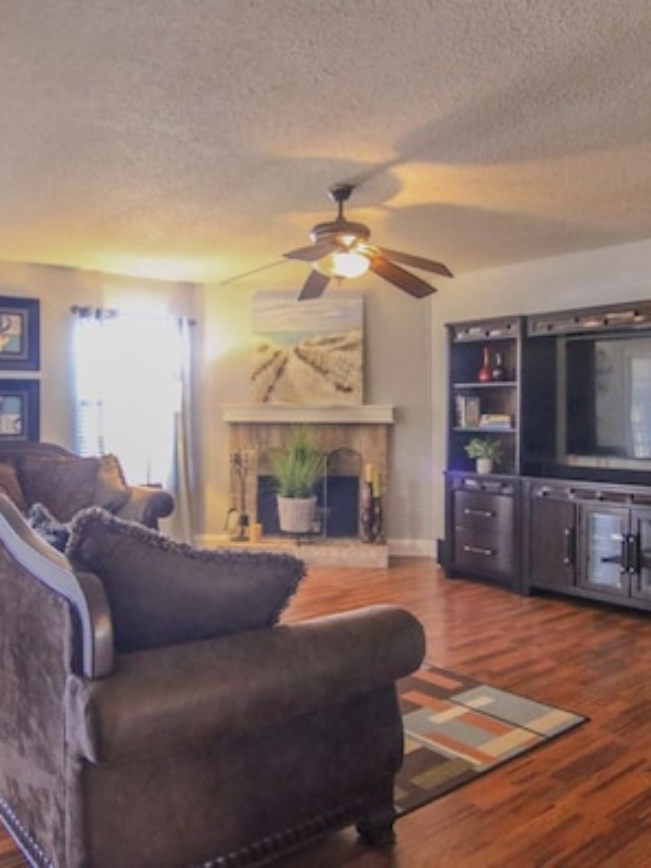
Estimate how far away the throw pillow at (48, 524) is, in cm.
206.6
